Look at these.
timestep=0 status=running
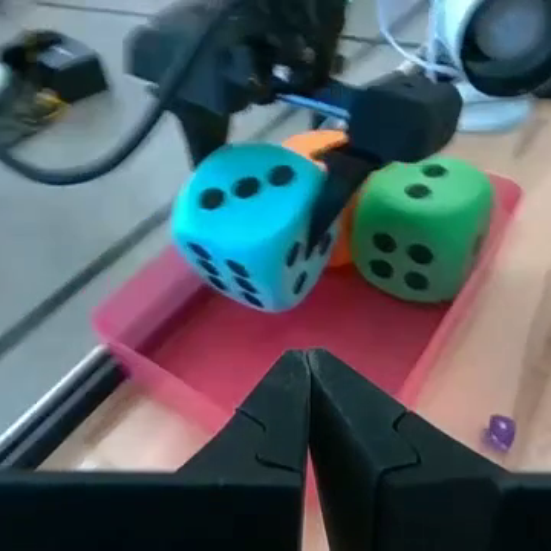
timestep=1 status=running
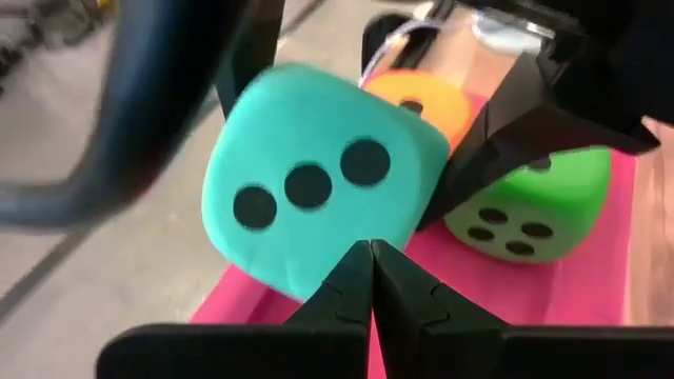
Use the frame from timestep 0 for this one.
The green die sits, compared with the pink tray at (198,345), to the right in the photo.
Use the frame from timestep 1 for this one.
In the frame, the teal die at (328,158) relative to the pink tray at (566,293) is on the left.
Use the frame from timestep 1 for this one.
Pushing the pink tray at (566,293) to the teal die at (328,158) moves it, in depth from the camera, closer
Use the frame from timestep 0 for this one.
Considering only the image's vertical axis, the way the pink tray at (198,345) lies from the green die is down.
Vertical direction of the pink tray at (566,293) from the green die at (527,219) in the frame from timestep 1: down
